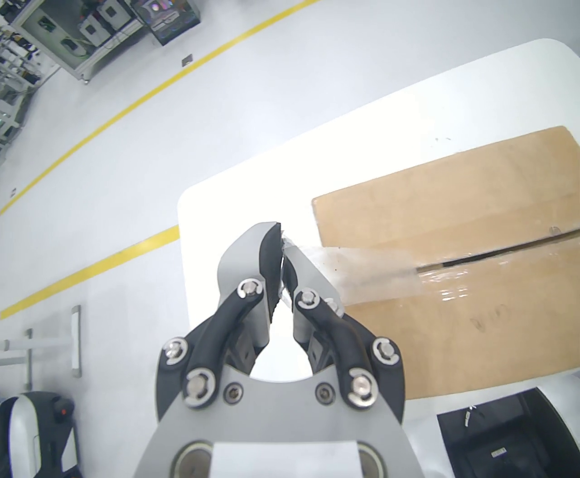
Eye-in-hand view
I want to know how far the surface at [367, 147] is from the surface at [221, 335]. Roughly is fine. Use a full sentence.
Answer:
The 3D distance between the surface at [367, 147] and the surface at [221, 335] comes to 49 cm.
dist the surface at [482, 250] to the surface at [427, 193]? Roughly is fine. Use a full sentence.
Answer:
The 3D distance between the surface at [482, 250] and the surface at [427, 193] comes to 8 cm.
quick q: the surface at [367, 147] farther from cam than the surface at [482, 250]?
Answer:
Yes
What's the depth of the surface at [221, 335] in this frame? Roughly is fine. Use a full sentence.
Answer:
The range from the camera to the surface at [221, 335] is 8 cm.
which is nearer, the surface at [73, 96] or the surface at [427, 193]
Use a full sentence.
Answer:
From the camera's viewpoint, the closer of the surface at [73, 96] and the surface at [427, 193] is the surface at [427, 193].
